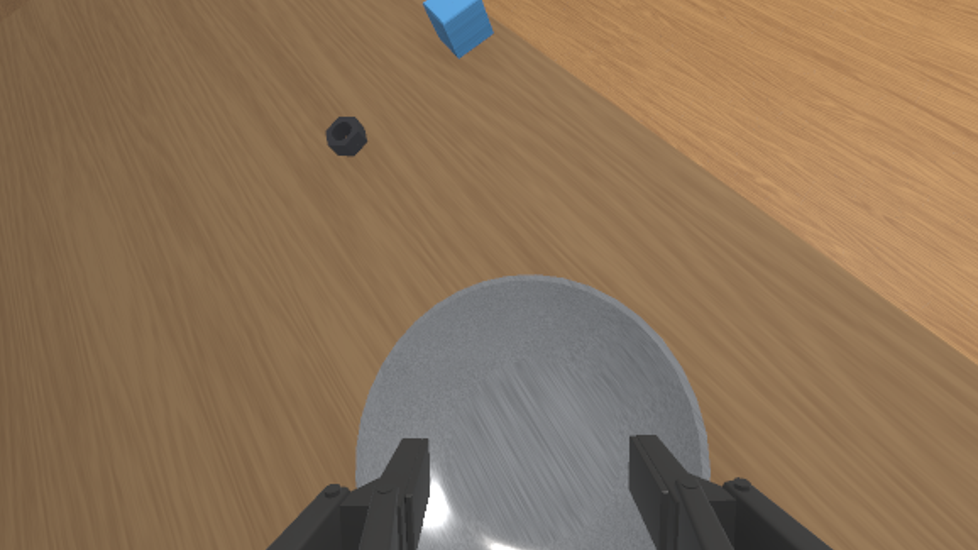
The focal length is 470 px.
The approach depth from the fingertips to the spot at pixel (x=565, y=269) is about 0.111 m.
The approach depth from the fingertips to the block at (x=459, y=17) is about 0.196 m.
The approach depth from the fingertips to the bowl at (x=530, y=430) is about 0.069 m.
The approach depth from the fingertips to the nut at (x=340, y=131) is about 0.210 m.
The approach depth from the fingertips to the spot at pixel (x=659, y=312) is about 0.085 m.
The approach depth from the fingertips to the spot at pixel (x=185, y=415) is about 0.135 m.
